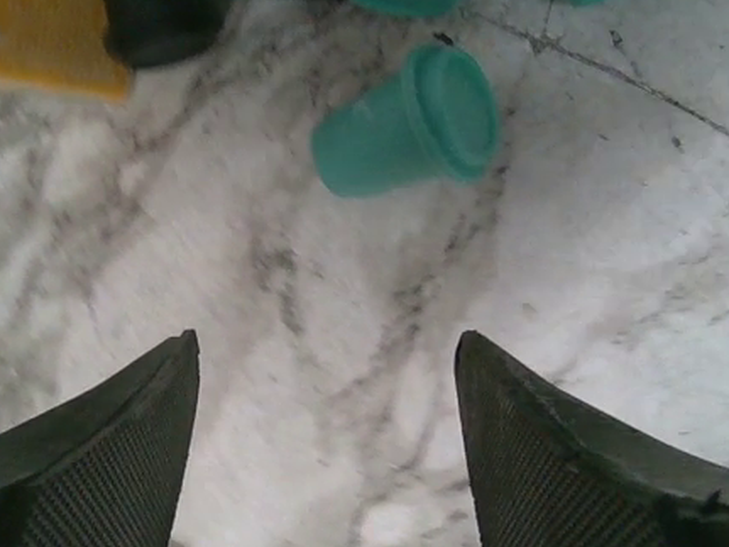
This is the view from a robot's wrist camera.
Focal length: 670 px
The spot at pixel (31,263) — depth?
Answer:
25.9 cm.
The spot at pixel (420,195): less than 40 cm from camera?
Answer:
Yes.
What is the depth value of the spot at pixel (503,78)?
Answer:
18.2 cm.
What's the z-distance of the spot at pixel (362,97) from the camera?
Answer:
17.2 cm.
Estimate the distance between the camera and the spot at pixel (525,176).
Answer:
18.3 cm.
